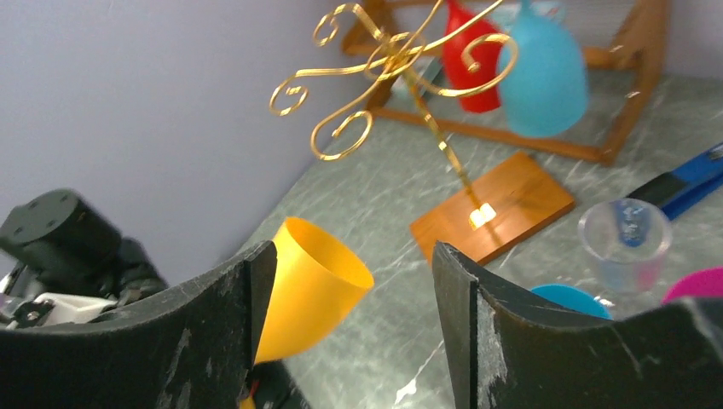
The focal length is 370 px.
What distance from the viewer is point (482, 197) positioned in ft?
1.822

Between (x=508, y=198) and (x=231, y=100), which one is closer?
(x=508, y=198)

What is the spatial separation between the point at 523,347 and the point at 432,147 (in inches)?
25.38

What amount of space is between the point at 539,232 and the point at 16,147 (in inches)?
30.56

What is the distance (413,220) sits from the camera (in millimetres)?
624

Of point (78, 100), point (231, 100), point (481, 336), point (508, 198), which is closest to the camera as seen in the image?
point (481, 336)

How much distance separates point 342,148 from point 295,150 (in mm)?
107

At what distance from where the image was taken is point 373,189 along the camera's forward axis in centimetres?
71.0

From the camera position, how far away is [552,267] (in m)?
0.473

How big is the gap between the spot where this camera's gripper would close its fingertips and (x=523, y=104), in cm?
27.7

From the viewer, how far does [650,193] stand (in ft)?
1.327

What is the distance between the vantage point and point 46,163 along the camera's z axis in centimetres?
58.0

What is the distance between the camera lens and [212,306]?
0.299ft

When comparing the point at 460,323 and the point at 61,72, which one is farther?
the point at 61,72

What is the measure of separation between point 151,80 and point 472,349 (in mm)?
700

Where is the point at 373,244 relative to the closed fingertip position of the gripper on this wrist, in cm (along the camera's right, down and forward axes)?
(1.6, 5.4, 49.3)

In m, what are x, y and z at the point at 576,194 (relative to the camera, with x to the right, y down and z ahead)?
(0.286, -0.011, 0.504)

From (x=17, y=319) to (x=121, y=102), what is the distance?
18.57 inches

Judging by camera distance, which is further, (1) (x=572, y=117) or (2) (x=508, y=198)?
(2) (x=508, y=198)

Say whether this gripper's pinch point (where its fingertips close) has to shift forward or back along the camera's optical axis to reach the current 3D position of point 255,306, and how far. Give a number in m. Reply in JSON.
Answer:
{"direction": "back", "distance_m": 0.025}

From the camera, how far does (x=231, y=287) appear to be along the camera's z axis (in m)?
0.103

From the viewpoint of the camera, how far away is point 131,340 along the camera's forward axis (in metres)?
0.060

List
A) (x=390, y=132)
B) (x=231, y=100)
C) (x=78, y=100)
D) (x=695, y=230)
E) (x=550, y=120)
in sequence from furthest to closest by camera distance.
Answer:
1. (x=390, y=132)
2. (x=231, y=100)
3. (x=78, y=100)
4. (x=695, y=230)
5. (x=550, y=120)

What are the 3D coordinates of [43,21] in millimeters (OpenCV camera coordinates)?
(-458, -255, 516)

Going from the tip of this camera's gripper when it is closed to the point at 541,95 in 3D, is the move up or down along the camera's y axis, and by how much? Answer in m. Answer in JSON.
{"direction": "up", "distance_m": 0.117}

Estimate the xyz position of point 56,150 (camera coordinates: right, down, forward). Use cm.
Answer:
(-49.5, -8.3, 58.1)

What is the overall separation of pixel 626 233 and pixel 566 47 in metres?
0.169
